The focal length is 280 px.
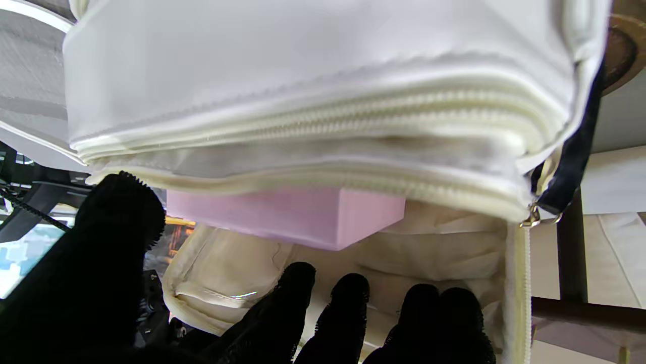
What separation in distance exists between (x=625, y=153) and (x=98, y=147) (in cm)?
48.1

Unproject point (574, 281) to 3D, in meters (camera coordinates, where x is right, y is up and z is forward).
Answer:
(0.176, -0.060, 0.185)

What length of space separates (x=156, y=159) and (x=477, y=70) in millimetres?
97

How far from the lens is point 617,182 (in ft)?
0.999

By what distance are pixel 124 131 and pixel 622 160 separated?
464 mm

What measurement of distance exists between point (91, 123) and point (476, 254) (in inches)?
6.25

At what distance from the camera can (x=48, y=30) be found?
7.25 inches

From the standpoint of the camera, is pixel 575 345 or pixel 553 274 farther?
pixel 553 274

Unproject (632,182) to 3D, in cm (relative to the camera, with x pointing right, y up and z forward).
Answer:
(34.7, 1.2, 29.5)

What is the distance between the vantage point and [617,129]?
0.254 meters

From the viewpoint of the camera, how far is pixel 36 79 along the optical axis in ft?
0.849

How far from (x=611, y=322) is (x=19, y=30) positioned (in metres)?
0.431

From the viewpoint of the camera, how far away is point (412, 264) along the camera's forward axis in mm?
106

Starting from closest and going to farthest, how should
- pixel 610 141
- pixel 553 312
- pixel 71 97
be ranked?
1. pixel 71 97
2. pixel 553 312
3. pixel 610 141

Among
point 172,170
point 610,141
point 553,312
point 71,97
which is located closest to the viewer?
point 172,170

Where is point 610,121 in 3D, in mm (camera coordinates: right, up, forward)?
(262, 64, 240)

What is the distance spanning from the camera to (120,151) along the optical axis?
0.349 ft

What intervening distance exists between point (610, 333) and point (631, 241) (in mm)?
194

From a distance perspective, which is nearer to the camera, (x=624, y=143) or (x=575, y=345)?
(x=575, y=345)

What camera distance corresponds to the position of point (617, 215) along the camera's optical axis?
11.65 inches

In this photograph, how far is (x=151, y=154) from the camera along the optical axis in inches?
3.85

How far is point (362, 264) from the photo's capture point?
0.112 meters

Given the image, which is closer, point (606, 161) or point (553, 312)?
point (553, 312)
